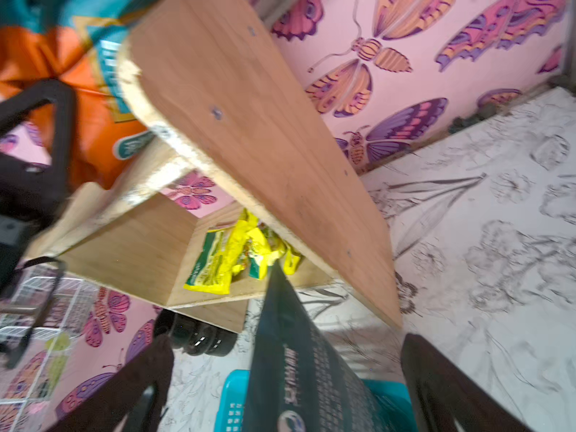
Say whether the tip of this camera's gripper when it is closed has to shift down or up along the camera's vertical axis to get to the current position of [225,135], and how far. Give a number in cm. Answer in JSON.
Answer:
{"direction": "up", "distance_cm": 10.0}

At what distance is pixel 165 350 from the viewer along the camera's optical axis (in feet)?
0.305

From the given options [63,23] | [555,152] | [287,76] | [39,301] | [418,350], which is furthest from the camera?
[39,301]

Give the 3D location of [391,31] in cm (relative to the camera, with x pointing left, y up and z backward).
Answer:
(-17.9, 29.9, -41.5)

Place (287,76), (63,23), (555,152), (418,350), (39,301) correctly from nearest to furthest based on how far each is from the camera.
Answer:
(418,350), (63,23), (287,76), (555,152), (39,301)

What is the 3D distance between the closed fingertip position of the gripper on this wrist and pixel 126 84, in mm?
139

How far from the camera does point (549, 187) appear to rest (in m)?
0.380

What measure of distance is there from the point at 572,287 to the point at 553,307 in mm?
34

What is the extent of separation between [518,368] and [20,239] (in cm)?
52.6

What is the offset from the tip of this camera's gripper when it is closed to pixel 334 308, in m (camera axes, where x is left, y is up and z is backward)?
(-0.096, -0.130, -0.413)

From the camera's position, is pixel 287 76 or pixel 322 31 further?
pixel 322 31

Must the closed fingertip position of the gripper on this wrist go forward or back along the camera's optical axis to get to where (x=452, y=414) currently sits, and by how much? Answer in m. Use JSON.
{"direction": "back", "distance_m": 0.024}

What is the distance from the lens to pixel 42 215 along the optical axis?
0.535ft

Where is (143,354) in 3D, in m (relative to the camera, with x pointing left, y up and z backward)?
(0.049, -0.044, -0.083)

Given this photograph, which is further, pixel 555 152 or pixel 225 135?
pixel 555 152

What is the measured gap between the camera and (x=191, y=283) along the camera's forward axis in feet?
1.452

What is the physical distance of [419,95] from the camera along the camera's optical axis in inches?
19.66

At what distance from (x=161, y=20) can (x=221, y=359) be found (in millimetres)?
675

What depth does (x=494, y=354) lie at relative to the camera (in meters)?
0.338

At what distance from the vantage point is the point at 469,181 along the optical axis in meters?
0.457

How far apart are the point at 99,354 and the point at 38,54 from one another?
84.0 cm

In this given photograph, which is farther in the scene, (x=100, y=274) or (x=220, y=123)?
(x=100, y=274)

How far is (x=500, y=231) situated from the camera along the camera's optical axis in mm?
395

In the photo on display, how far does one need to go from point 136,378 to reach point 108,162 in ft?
0.582

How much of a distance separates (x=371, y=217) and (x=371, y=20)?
1.020 feet

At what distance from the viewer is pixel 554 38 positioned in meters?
0.414

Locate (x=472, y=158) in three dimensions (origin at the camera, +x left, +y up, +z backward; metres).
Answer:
(-0.361, 0.105, -0.471)
